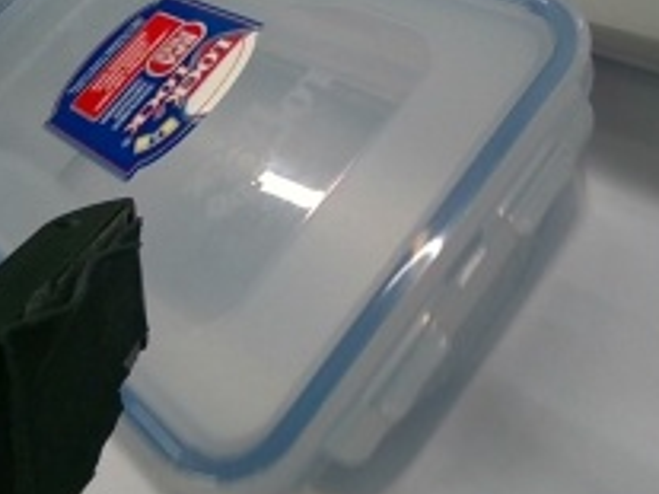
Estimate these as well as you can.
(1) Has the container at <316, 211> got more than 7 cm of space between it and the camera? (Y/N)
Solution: Y
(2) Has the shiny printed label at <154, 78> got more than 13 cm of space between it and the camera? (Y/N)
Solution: Y
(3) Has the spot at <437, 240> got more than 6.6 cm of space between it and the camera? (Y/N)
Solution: Y
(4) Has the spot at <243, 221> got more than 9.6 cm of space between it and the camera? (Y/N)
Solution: Y
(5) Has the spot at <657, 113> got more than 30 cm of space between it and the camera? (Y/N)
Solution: N
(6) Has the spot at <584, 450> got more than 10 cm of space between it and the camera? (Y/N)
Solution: Y
